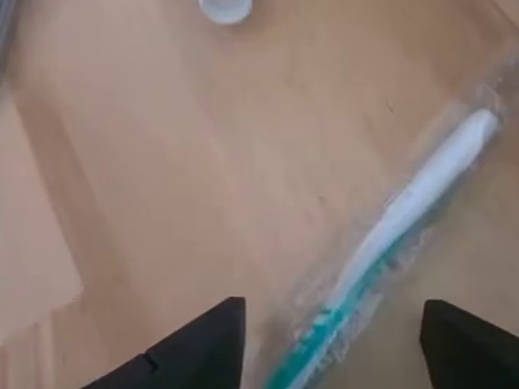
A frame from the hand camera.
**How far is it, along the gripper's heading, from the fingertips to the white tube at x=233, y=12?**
5.3 centimetres.

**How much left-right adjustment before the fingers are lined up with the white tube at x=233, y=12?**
3.0 centimetres left.

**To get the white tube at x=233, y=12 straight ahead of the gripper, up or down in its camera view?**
Up.

